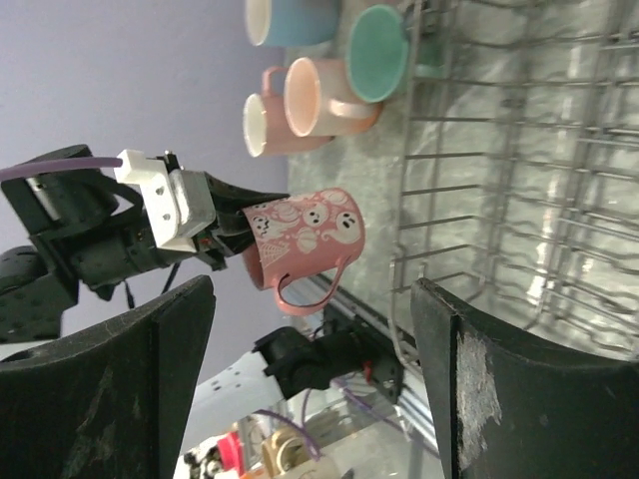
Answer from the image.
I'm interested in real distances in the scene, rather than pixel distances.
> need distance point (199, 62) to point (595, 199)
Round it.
24 inches
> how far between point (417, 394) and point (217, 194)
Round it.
14 inches
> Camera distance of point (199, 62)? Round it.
25 inches
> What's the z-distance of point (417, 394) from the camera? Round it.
19 inches
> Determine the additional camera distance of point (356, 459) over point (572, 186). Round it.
16 inches
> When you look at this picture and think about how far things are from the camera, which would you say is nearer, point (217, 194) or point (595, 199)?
point (595, 199)
